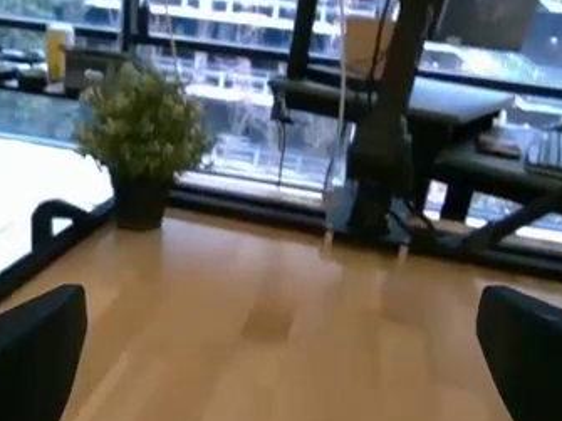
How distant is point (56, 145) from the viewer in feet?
11.325

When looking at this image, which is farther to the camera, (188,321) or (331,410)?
(188,321)

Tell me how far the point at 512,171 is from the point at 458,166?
9.4 centimetres

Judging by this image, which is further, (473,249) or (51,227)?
(473,249)

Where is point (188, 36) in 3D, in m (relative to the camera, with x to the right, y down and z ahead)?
(-0.568, -1.063, 3.277)

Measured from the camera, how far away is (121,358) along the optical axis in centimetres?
46.6

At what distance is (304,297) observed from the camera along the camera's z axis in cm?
62.0

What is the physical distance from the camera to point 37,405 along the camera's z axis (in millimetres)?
83

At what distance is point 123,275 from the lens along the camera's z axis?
23.79 inches

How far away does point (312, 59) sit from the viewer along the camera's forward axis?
1393 millimetres

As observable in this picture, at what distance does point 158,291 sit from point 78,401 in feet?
0.616

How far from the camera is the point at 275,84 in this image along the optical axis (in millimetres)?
1277

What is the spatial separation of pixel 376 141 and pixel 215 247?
26.6 centimetres

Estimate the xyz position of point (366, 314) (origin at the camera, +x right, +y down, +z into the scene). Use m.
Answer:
(0.092, 0.115, 0.609)

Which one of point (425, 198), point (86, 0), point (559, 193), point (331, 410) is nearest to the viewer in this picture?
point (331, 410)

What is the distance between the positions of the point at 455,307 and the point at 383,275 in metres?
0.095

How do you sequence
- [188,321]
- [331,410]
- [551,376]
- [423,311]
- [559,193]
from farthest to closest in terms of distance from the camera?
[559,193]
[423,311]
[188,321]
[331,410]
[551,376]

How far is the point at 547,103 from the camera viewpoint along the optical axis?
10.590 feet

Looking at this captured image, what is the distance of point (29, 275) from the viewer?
57.1cm

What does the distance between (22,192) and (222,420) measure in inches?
110.05

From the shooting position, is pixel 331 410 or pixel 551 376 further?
pixel 331 410

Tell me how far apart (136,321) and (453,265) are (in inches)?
18.00

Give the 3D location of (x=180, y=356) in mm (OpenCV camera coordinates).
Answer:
(-91, 132, 482)
